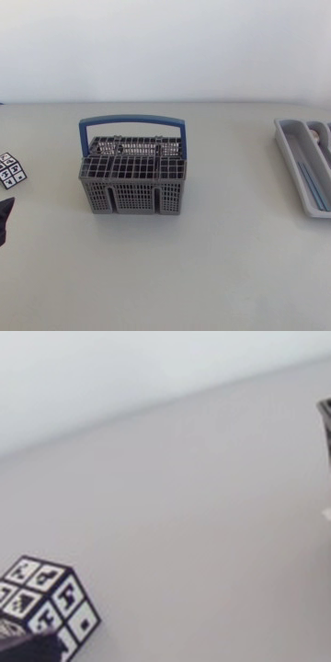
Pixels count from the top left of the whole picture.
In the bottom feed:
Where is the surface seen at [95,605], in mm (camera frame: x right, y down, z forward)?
(-61, 92, 403)

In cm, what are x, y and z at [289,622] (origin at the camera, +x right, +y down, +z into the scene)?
(8.7, 8.9, 32.5)

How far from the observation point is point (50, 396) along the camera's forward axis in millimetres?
730

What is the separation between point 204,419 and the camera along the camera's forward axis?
0.66m

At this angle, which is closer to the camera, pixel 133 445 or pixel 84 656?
pixel 84 656

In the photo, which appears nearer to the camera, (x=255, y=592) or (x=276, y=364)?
(x=255, y=592)

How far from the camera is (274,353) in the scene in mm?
732

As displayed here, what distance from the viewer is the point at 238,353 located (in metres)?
0.73

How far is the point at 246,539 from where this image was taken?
41.7 cm

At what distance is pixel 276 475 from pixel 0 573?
1.002 feet

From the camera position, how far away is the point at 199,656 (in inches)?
12.77

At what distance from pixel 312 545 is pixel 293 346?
1.482 ft

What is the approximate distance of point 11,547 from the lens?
523mm

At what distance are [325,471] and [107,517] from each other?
23.2 cm

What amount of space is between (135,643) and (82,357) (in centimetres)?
48.7

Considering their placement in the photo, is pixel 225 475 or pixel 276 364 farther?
pixel 276 364

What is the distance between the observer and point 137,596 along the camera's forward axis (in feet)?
1.30
